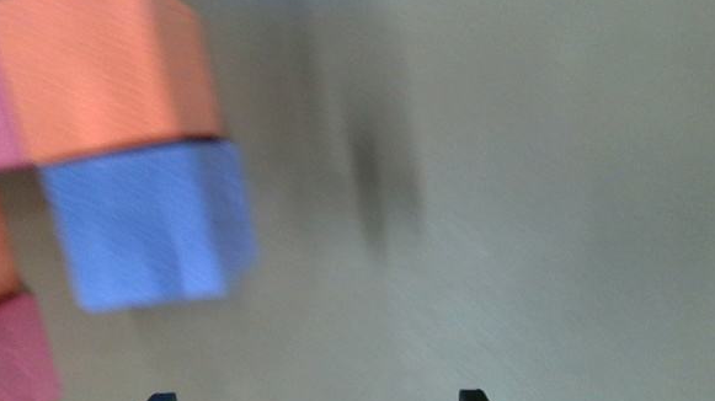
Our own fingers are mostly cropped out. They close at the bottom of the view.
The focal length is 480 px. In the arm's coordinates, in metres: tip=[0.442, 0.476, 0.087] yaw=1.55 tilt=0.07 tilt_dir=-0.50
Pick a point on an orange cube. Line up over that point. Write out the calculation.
Orange cube: at (100, 54)
Spot straight below the gripper: (334, 305)
Error right in the image ≈ -0.078 m
Error up in the image ≈ 0.118 m
Image right, in the arm's axes = (cos(yaw), sin(yaw)) = (cos(1.55), sin(1.55)) = (0.021, 1.000)
Image up, in the arm's axes = (-sin(yaw), cos(yaw)) = (-1.000, 0.021)
Move = error right × image right + error up × image up = -0.078 × (0.021, 1.000) + 0.118 × (-1.000, 0.021) = (-0.120, -0.076) m
Target = tip + move = (0.442, 0.476) + (-0.120, -0.076) = (0.322, 0.400) m
Distance to move = √((-0.120)² + (-0.076)²) = 0.142 m
Already lined up (within 0.02 m)? 0.142 ≥ 0.02, so no
